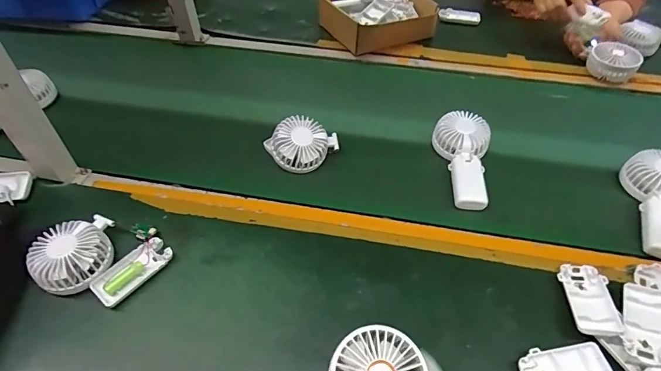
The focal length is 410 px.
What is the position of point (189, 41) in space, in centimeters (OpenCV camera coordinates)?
(-30.8, -31.6, 89.7)

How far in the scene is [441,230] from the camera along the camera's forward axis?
561mm

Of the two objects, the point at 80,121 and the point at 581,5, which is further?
the point at 581,5

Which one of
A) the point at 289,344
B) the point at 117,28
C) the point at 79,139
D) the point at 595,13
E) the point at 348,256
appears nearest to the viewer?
the point at 289,344

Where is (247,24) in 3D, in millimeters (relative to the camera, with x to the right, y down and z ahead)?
(-207, -403, 1023)

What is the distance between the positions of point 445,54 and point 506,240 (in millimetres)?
452

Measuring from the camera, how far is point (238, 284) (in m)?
0.508

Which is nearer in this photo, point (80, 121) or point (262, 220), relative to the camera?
point (262, 220)

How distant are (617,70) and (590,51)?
6.8 centimetres

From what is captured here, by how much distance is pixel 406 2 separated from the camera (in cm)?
93.9

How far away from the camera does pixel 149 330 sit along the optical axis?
0.483m

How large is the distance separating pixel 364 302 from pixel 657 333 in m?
0.321

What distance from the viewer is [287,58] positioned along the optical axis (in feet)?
2.831

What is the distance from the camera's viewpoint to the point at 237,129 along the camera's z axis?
72.4 centimetres

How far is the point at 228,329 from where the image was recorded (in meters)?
0.479

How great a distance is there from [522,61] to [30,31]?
109.5 cm

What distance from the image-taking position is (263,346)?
1.530ft

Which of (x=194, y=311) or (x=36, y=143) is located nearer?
(x=194, y=311)

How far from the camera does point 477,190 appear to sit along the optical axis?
0.590m

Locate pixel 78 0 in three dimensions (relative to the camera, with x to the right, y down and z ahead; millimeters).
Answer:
(-562, -413, 914)

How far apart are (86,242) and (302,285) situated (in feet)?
0.888

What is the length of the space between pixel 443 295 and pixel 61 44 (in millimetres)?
1004

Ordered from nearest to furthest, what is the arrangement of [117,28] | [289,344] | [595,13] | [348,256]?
[289,344], [348,256], [595,13], [117,28]
